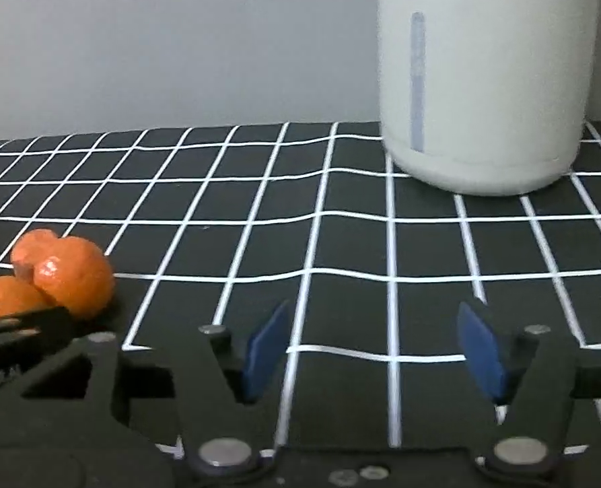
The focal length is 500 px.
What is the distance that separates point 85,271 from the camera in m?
0.21

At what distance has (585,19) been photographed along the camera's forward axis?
211mm

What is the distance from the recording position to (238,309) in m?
0.23

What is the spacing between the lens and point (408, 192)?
284 mm

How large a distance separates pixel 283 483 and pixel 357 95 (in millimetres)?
355

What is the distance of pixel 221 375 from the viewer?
0.08 m

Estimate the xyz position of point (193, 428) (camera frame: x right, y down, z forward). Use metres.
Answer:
(-0.015, 0.026, 0.065)

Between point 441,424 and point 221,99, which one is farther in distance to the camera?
point 221,99

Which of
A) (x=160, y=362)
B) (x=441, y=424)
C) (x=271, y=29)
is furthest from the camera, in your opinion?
(x=271, y=29)

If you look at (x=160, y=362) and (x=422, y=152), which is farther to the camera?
(x=422, y=152)

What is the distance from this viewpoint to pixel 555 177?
263 millimetres

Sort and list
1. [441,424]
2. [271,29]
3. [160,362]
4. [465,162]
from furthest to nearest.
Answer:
[271,29] → [465,162] → [441,424] → [160,362]

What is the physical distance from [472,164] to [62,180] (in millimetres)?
286

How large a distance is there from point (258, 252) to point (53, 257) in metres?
0.10

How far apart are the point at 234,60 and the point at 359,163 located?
148 millimetres

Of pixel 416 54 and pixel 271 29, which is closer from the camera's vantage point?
pixel 416 54

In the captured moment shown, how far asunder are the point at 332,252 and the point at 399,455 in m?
0.19

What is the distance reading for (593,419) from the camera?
0.14 meters

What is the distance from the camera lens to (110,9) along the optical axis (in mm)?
371

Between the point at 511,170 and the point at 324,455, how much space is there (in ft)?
0.77

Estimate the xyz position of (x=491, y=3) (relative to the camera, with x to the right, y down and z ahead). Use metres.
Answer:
(0.088, -0.113, 0.204)

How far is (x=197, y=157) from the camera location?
0.35 metres

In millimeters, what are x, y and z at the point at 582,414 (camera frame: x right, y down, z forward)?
(93, 61, 144)
